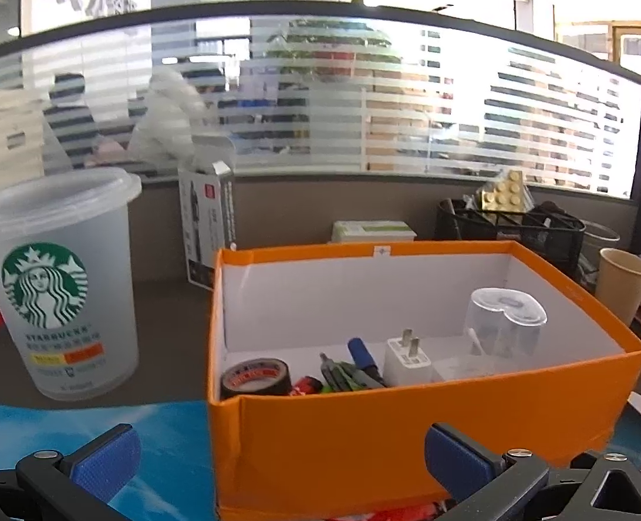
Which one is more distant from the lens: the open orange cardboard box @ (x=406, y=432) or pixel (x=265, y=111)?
pixel (x=265, y=111)
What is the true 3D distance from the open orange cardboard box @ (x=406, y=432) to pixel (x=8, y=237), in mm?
287 mm
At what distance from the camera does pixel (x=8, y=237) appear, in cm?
25.1 cm
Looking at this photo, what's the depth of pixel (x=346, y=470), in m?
0.213 m
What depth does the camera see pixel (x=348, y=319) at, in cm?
40.8 cm
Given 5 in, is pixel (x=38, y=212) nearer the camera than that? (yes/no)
no
